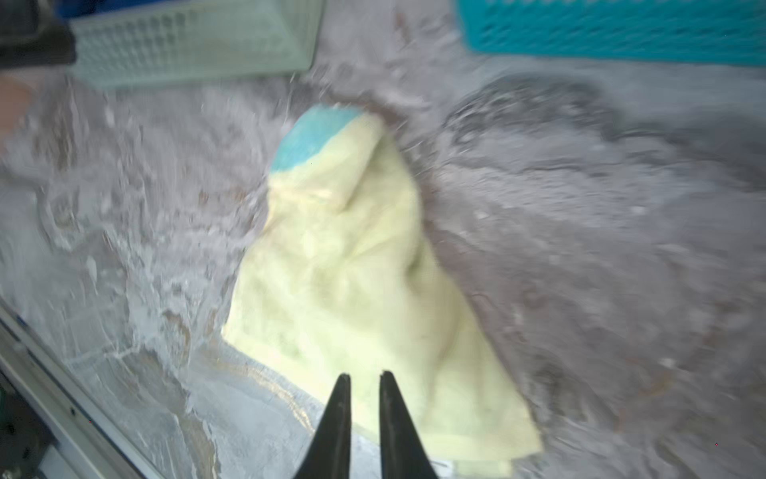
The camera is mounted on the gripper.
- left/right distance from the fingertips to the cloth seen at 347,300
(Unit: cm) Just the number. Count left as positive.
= 1.1
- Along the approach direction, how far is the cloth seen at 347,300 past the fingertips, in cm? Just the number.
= 8.8
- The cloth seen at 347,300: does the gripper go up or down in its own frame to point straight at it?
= down
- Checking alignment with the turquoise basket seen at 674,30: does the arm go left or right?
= right
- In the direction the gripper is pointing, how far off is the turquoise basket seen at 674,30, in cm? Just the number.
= 12.8
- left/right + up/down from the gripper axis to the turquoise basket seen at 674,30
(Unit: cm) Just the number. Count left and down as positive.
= (-18.5, -11.7)
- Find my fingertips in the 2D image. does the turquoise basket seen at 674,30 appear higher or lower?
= higher
